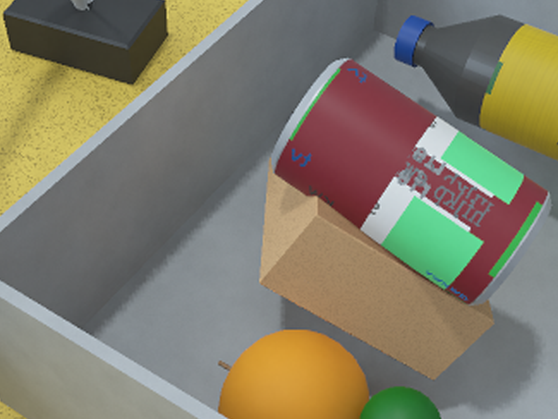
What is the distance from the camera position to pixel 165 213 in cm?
56.3

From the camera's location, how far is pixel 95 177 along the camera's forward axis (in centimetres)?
47.9

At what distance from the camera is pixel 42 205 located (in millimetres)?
449

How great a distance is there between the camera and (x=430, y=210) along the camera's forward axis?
1.377 ft

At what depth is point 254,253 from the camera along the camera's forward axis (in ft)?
1.893

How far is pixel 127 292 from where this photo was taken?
55.4cm
